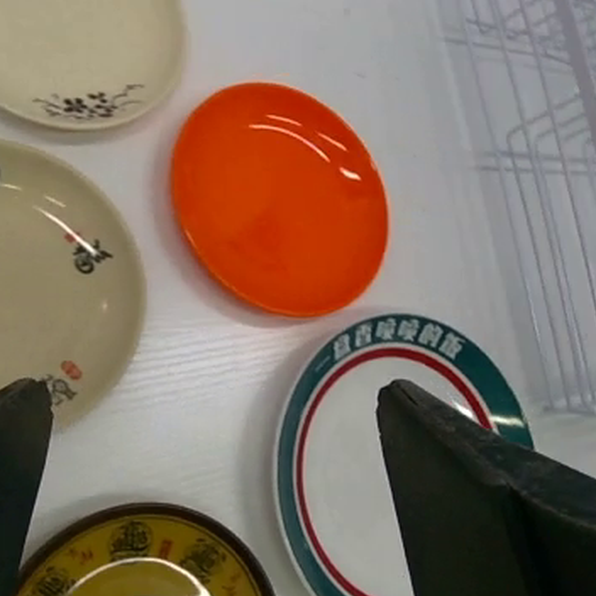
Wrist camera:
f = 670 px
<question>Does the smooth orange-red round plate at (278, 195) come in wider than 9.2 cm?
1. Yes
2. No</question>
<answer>1</answer>
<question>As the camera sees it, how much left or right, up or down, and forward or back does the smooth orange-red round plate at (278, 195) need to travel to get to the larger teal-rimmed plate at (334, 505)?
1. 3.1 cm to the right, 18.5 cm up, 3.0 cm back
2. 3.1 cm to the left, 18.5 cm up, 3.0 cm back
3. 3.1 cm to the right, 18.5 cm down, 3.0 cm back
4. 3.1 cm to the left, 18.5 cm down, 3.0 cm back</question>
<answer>3</answer>
